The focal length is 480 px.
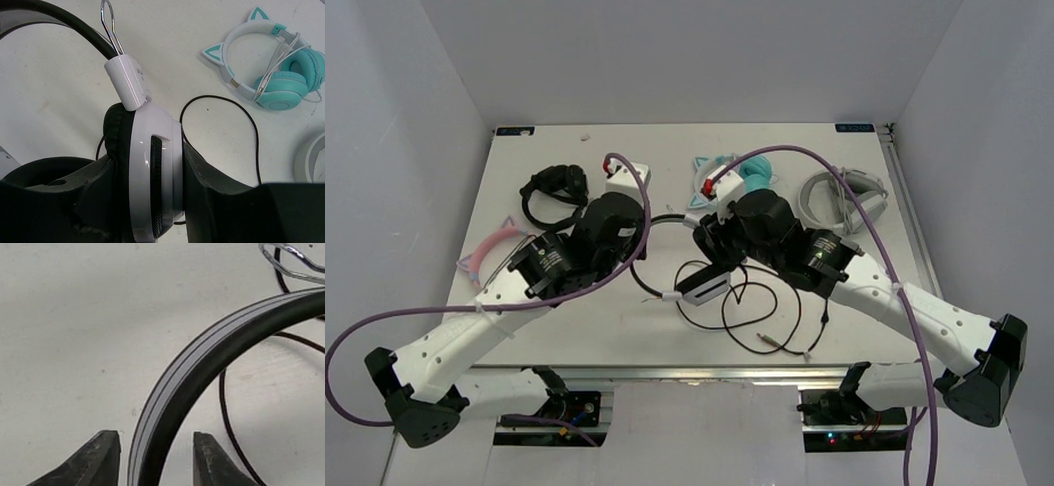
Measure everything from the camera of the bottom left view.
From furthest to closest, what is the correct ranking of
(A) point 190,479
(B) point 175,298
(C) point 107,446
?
(B) point 175,298 > (A) point 190,479 > (C) point 107,446

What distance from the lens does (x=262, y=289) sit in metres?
0.432

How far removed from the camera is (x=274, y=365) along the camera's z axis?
42.0cm

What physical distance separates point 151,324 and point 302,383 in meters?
0.144

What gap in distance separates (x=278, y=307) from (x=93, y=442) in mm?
69

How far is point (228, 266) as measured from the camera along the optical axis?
0.436m

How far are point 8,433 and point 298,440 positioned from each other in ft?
0.822

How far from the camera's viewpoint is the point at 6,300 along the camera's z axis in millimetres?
431

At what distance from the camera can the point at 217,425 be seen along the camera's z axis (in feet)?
1.347

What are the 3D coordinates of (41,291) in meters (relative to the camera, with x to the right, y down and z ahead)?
(-0.108, -0.065, 0.433)

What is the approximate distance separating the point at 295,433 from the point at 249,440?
4.1cm

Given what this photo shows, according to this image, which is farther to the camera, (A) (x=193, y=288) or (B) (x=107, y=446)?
(A) (x=193, y=288)

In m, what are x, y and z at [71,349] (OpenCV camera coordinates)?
(-0.080, -0.013, 0.423)

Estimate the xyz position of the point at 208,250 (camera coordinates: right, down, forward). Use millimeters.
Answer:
(43, -103, 439)

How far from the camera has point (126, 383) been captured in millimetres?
417

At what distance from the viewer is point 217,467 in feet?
0.357

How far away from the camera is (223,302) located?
430mm

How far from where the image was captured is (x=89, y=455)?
0.119 metres

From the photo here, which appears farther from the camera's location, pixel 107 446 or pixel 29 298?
pixel 29 298

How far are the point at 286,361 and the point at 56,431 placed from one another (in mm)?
211

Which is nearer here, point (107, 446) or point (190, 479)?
point (107, 446)

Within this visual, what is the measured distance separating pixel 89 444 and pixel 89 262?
0.332 metres

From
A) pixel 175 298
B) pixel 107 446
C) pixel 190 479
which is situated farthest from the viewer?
pixel 175 298
